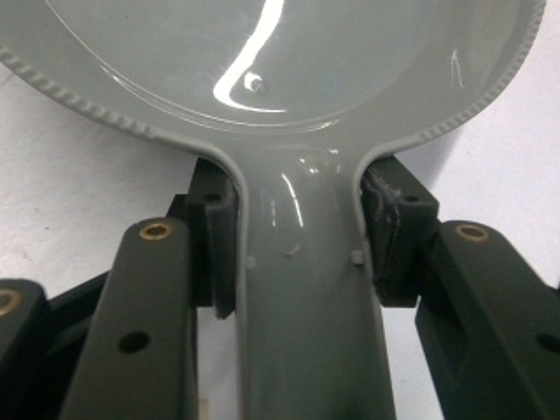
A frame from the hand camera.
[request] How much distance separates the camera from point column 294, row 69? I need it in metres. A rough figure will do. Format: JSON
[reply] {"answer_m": 0.11}
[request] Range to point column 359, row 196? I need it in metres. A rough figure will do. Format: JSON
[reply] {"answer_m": 0.09}
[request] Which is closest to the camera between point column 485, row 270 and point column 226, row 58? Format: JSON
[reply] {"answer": "point column 485, row 270"}
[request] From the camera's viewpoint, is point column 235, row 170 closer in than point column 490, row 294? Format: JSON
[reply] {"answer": false}
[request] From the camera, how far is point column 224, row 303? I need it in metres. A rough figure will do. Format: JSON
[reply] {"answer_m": 0.08}
